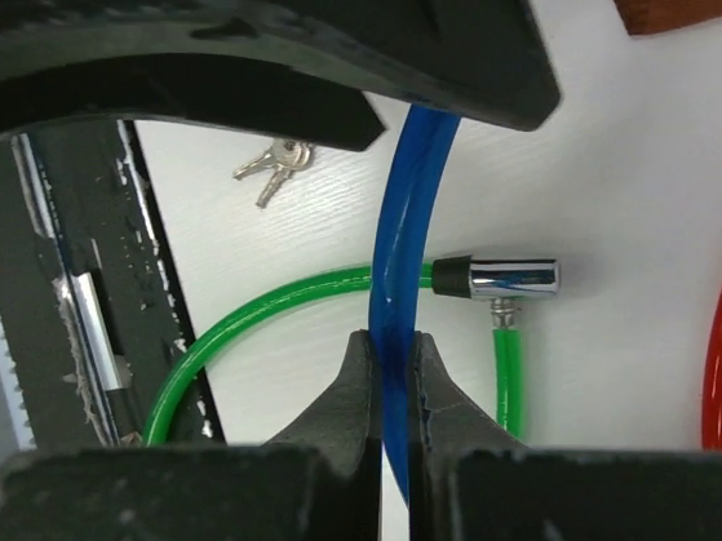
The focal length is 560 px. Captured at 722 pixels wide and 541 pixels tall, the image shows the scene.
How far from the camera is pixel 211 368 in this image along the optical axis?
313 mm

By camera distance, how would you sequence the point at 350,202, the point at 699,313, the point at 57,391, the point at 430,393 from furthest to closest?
the point at 57,391 → the point at 350,202 → the point at 699,313 → the point at 430,393

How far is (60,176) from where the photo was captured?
1.119ft

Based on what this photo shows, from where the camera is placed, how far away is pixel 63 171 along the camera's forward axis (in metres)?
0.340

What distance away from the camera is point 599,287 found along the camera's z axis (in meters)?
0.254

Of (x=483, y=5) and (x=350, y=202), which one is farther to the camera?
(x=350, y=202)

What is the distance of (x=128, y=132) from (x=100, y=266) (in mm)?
79

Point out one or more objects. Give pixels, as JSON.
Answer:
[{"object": "blue cable", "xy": [401, 253]}]

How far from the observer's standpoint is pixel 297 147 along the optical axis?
0.294 metres

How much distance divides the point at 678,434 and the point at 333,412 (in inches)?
8.65

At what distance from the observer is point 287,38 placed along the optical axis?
82 millimetres

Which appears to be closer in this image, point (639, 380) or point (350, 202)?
point (639, 380)

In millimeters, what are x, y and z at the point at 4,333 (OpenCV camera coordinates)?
(-213, 38, 350)

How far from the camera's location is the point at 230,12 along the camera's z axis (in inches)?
2.88

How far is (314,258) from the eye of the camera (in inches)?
11.65

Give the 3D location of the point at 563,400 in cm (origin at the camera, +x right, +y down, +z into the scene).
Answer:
(9.7, 6.2, 25.8)

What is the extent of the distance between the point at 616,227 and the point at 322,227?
14.5 cm

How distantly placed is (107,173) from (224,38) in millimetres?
282
